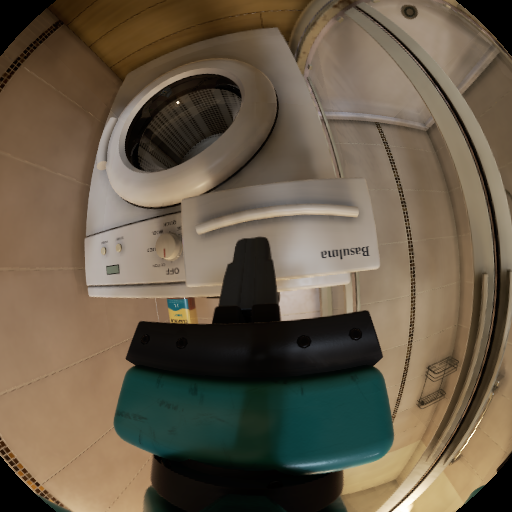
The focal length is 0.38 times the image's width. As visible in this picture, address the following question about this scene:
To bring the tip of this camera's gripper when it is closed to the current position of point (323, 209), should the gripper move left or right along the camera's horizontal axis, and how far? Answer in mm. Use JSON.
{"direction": "right", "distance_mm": 58}

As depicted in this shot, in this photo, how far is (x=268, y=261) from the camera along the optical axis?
10.0 cm

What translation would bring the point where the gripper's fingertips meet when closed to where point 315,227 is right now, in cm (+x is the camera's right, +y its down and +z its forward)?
(5.3, -2.9, 3.9)

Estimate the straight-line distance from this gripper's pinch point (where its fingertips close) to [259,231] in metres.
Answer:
0.05

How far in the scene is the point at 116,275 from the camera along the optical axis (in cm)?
34.7

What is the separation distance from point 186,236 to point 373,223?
0.604 feet

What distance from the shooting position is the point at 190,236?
18.6cm

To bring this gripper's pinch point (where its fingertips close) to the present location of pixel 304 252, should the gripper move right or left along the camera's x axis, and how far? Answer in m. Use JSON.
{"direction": "right", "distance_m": 0.043}

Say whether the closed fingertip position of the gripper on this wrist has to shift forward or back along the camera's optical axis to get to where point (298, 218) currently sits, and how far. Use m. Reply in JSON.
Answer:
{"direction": "forward", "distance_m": 0.041}

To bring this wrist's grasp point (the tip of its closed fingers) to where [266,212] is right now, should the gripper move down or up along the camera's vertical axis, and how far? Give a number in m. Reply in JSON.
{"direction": "up", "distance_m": 0.040}

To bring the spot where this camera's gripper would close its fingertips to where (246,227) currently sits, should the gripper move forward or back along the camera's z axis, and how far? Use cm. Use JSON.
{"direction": "forward", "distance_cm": 4.7}

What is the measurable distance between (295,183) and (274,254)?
7.0 cm

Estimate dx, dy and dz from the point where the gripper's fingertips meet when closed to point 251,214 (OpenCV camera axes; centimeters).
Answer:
(-0.4, -3.9, 3.7)

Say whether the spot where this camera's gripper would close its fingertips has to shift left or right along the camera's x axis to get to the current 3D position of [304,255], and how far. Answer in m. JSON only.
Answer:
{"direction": "right", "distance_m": 0.043}

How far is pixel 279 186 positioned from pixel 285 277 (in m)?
0.09

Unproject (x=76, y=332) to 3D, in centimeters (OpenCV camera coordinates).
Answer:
(-47.7, 20.3, 33.5)

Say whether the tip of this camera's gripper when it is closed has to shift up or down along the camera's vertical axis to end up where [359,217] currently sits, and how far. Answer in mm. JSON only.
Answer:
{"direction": "up", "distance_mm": 39}

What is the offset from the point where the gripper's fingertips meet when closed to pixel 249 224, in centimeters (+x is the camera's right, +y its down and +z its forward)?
(-0.6, -3.2, 4.7)

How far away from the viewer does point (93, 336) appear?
0.39m

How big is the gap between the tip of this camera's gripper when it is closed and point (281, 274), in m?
0.05
